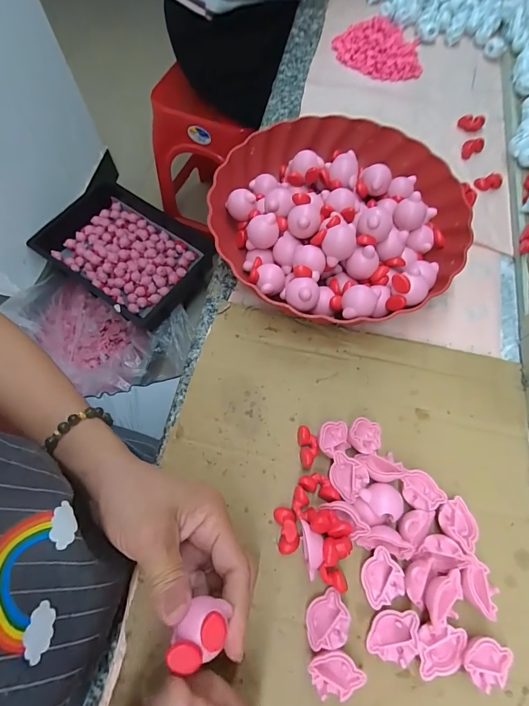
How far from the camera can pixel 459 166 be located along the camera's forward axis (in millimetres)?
451

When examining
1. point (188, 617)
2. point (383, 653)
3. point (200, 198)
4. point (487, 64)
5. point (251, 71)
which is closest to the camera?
point (188, 617)

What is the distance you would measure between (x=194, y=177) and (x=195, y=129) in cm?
69.3

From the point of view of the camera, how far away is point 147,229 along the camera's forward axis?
3.762 feet

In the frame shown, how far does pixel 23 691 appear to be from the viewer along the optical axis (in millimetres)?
157

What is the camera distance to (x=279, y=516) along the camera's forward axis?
10.63 inches

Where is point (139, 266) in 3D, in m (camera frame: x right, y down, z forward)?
(-0.385, -0.265, 1.091)

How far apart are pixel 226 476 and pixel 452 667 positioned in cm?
19.3

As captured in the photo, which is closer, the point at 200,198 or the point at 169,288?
the point at 169,288

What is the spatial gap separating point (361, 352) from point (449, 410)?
8.9 cm

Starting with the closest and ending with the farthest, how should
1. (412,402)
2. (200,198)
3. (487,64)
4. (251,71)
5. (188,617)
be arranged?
1. (188,617)
2. (412,402)
3. (487,64)
4. (251,71)
5. (200,198)

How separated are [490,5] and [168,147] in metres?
0.76

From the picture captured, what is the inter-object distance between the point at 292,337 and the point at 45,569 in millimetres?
239

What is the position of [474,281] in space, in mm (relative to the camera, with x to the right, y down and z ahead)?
(217, -73, 366)

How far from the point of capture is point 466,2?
57.8 centimetres

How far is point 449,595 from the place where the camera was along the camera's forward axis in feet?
0.79

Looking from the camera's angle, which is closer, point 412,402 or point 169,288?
point 412,402

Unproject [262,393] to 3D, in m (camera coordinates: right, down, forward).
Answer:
(-0.002, 0.036, 0.312)

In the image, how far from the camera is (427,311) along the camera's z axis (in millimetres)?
355

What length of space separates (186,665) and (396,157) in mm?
469

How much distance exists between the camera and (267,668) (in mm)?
239

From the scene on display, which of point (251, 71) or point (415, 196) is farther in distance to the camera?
point (251, 71)

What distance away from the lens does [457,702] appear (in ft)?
0.76
